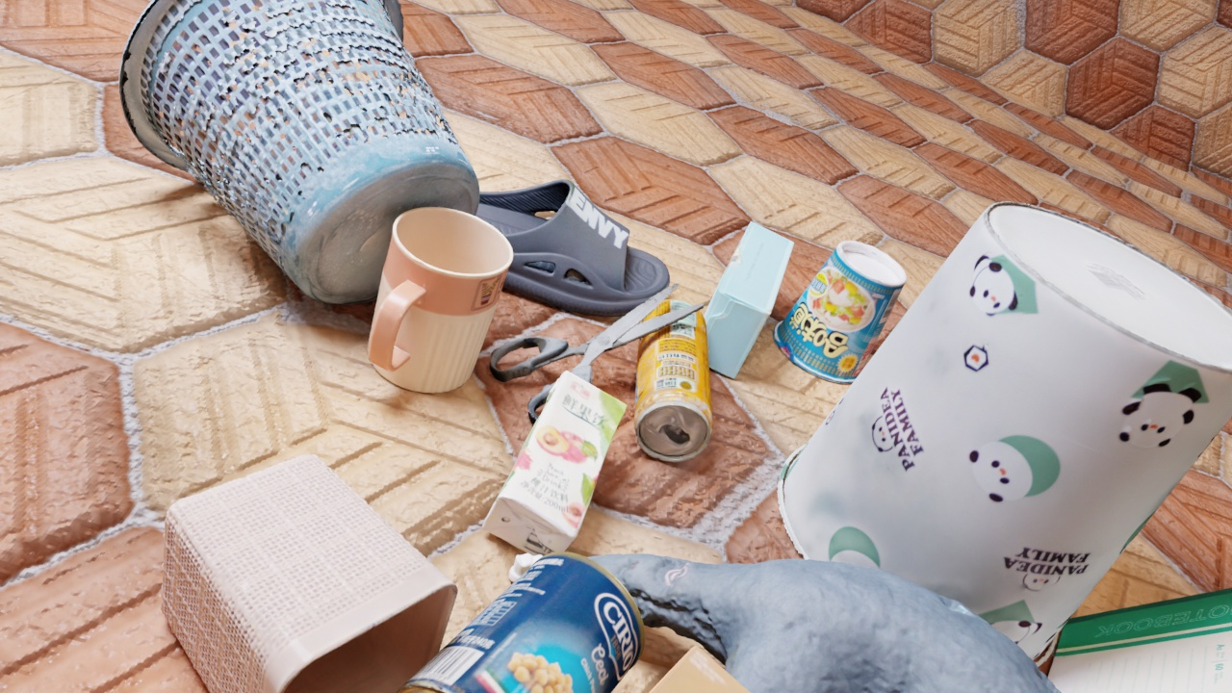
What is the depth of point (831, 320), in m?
0.788
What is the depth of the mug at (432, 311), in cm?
60.8
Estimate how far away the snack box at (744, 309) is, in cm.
82.5
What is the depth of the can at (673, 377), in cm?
69.4
